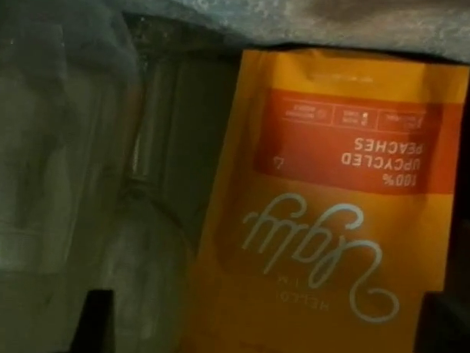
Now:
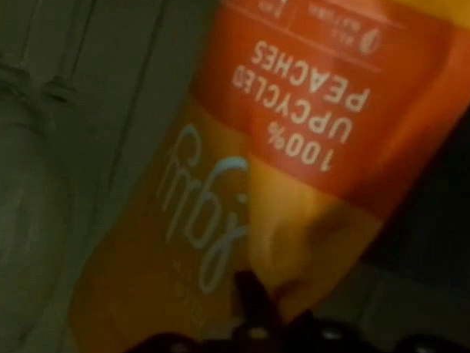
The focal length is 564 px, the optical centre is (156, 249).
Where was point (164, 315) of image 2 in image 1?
[275, 318]
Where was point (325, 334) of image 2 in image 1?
on the gripper
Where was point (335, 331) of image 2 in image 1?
on the gripper
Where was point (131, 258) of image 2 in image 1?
[239, 287]
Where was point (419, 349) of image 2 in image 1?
on the gripper
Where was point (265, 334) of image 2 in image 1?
on the gripper
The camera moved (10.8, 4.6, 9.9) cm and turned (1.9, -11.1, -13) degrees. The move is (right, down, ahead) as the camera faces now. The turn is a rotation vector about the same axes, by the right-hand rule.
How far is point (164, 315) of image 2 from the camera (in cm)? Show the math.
In image 1: (275, 318)
Lens distortion: small
With the camera's turn undone = (275, 318) rotated by (-1.9, 11.1, 13) degrees = (373, 381)
Parallax in x = 373 − 164 = 209 px
Pixels from centre = 373 − 156 = 217 px
Depth = (focal length × move right − pixels from centre × move ahead) ÷ parallax = (564 × 10.8 − 217 × 9.9) ÷ 209 = (6091.2 − 2148.3) ÷ 209 = 3942.9 ÷ 209 = 18.9 cm
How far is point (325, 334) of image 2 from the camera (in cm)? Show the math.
In image 1: it moves with the camera, so can't triangulate
Depth ≈ 12.7 cm
